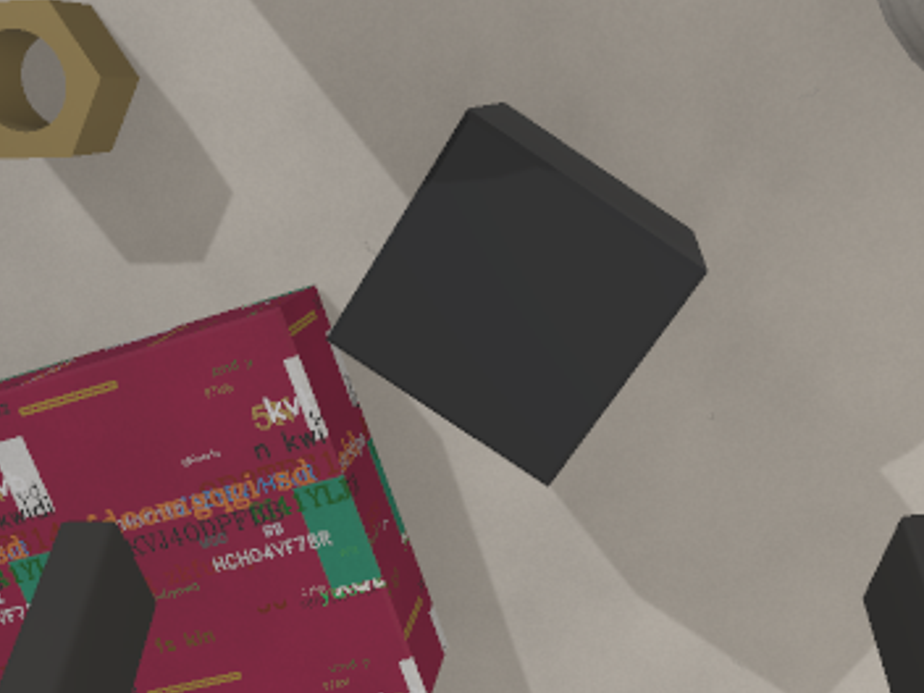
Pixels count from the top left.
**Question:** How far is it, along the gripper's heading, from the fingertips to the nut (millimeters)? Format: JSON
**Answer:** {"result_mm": 89}

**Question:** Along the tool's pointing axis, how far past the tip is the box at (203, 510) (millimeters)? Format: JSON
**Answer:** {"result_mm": 37}

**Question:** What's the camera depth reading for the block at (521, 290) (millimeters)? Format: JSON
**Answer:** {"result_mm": 136}

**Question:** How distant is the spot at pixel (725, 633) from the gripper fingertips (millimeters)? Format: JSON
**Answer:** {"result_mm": 88}

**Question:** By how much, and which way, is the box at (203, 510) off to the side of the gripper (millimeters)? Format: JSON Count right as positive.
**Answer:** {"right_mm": -55}

